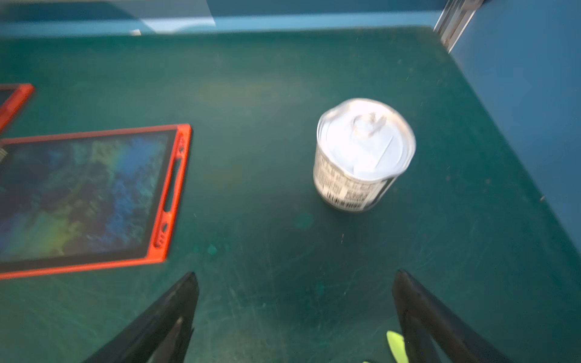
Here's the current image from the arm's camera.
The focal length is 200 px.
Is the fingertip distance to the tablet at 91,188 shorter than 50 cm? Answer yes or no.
yes

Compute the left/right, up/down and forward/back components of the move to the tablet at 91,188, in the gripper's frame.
left by 20.9 cm, down by 2.3 cm and forward by 11.7 cm

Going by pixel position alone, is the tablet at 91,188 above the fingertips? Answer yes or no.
yes

